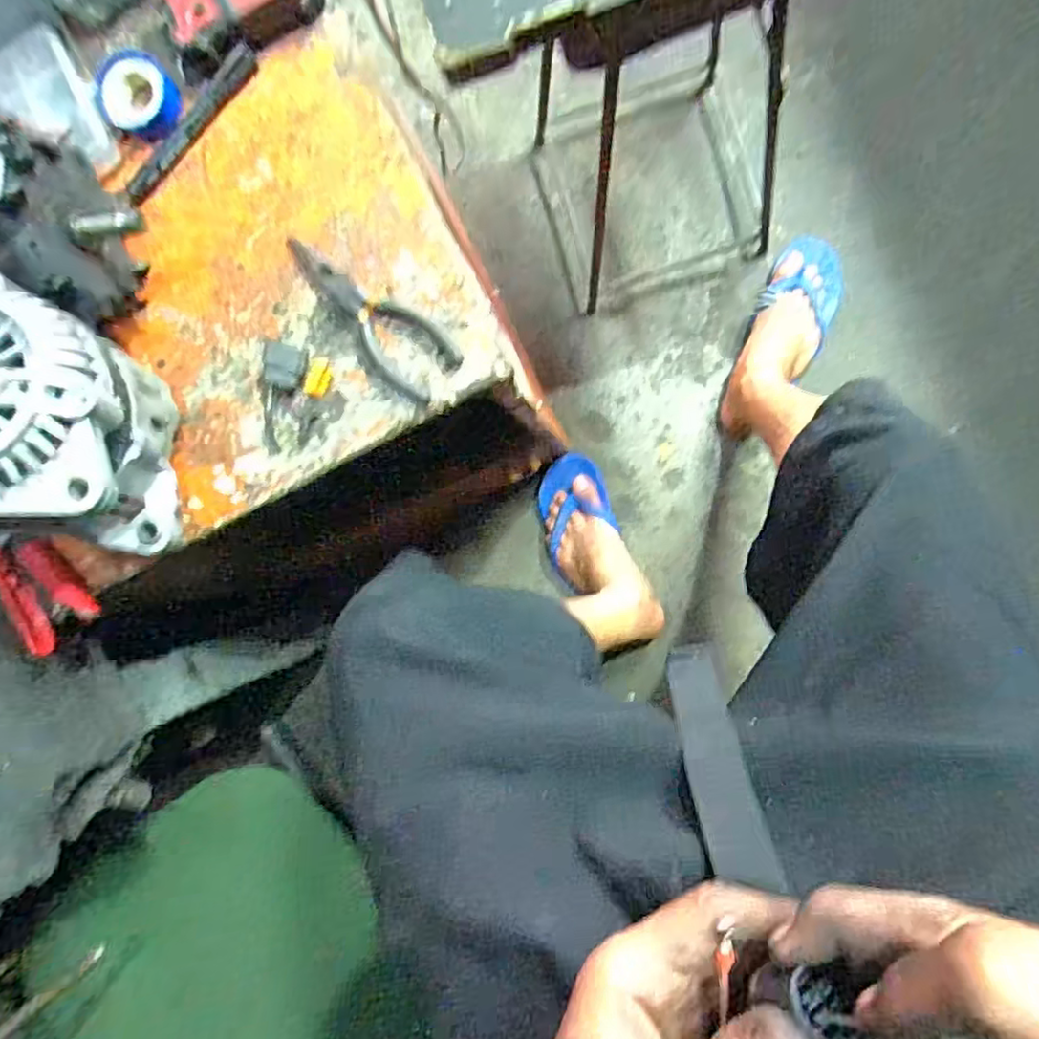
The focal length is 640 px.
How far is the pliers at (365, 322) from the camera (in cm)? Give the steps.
Edges: (288, 238), (449, 370)
Real span across the line of sight ≈ 14.9 cm
Span in pixels = √((449 − 288)² + (370 − 238)²) = 208 px
Depth = focal length × real span ÷ span in pixels = 640 × 14.9 ÷ 208 = 45.8 cm
